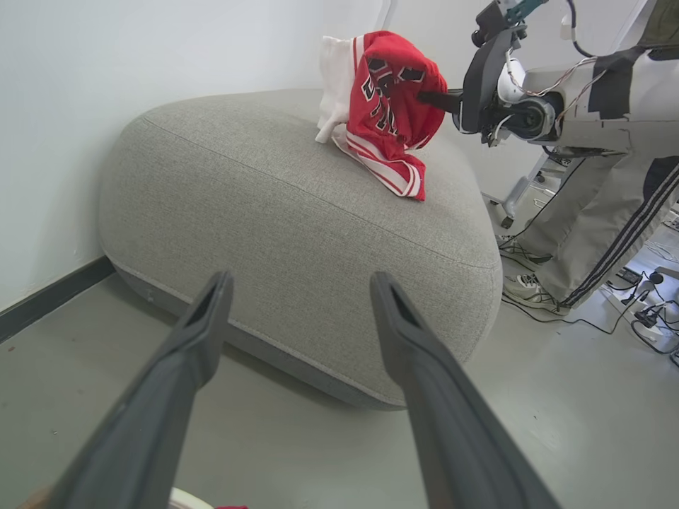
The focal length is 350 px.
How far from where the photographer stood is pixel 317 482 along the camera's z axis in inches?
18.09

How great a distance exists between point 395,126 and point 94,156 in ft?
1.398

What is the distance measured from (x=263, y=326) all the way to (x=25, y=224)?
0.344m

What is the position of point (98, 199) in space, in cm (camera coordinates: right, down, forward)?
(-37.6, -8.9, 49.3)

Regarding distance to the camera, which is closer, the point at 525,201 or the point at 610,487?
the point at 610,487

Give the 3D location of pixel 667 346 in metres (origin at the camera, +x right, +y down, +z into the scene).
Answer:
(1.229, 0.343, 1.304)

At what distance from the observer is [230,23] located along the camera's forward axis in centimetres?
60.6

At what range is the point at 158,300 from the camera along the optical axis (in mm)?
502

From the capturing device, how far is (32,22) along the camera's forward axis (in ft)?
1.005

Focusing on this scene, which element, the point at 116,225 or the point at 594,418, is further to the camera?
the point at 594,418

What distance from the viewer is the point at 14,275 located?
1.323 feet

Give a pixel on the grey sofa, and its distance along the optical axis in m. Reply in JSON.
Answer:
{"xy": [286, 206], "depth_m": 0.407}

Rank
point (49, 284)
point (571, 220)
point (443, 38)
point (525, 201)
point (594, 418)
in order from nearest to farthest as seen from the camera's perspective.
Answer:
1. point (49, 284)
2. point (594, 418)
3. point (571, 220)
4. point (443, 38)
5. point (525, 201)

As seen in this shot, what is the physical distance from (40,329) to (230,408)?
317 mm

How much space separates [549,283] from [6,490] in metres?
1.318

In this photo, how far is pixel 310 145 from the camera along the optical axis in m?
0.473

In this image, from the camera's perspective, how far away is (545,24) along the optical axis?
146.5 centimetres

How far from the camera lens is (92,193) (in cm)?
47.7
